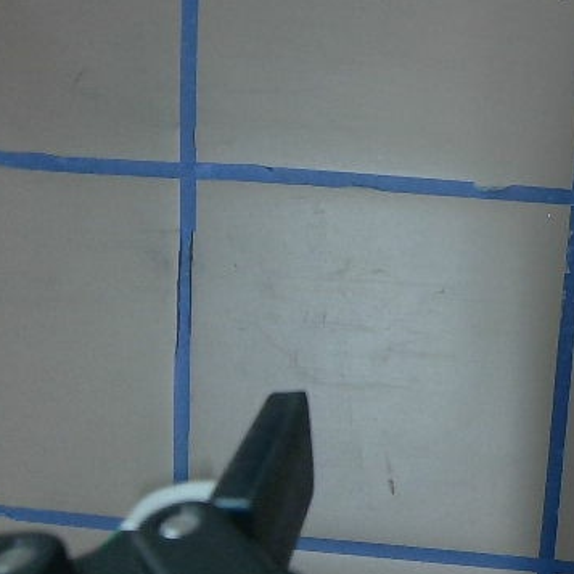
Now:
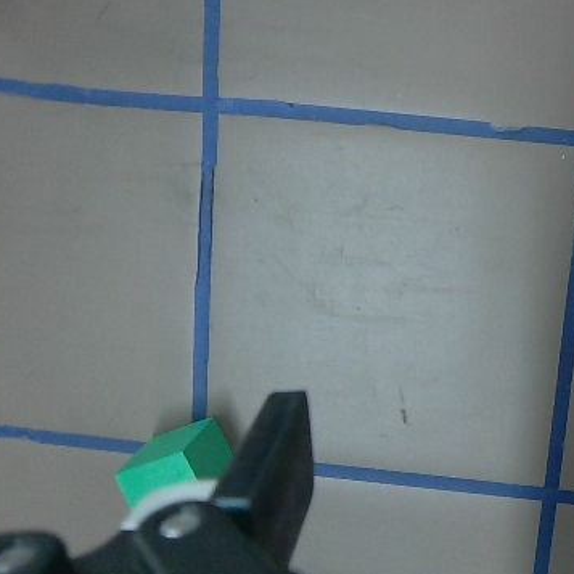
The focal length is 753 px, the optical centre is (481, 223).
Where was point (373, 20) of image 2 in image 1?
[352, 81]
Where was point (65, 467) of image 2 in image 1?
hidden
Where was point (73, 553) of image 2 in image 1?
on the gripper
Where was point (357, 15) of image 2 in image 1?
[336, 76]
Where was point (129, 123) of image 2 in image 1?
[105, 190]
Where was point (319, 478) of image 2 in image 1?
[305, 552]
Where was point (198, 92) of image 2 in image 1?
[175, 158]
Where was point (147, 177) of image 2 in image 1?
[123, 245]
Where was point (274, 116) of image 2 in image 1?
[252, 180]
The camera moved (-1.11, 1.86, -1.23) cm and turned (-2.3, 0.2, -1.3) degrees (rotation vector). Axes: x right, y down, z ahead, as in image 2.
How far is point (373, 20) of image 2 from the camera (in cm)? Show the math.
Same point in image 1: (352, 81)
Lens distortion: small
With the camera's turn undone = (352, 81) rotated by (2.3, -0.2, 1.3) degrees = (352, 46)
Parallax in y = 46 - 20 = 26 px
Pixels from centre = 46 - 223 = -177 px
Depth = (focal length * move down - pixels from centre * move ahead) / parallax = (753 * 1.86 - (-177) * (-1.23)) / 26 = (1400.58 - 217.71) / 26 = 1182.87 / 26 = 45.5 cm
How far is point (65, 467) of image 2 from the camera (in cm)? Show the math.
Same point in image 1: hidden, so can't triangulate
Depth ~ 50.8 cm
